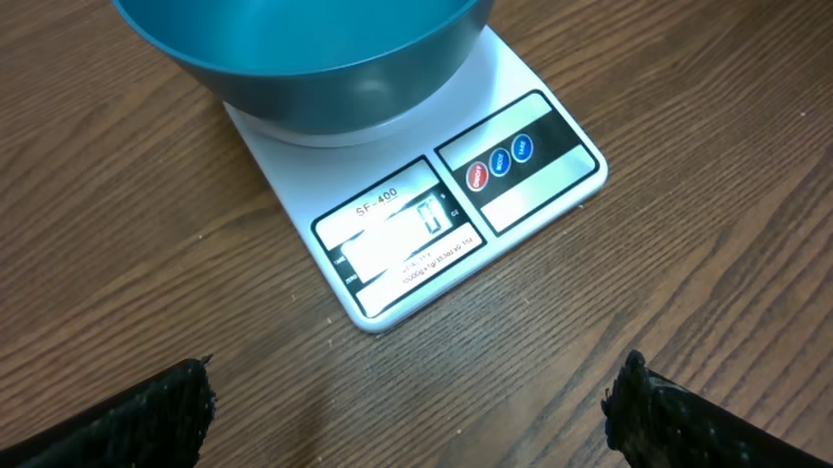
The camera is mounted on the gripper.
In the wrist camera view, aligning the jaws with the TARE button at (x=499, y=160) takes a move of 4.2 cm right and 1.1 cm up.
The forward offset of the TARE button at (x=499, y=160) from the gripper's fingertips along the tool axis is 14.1 cm.
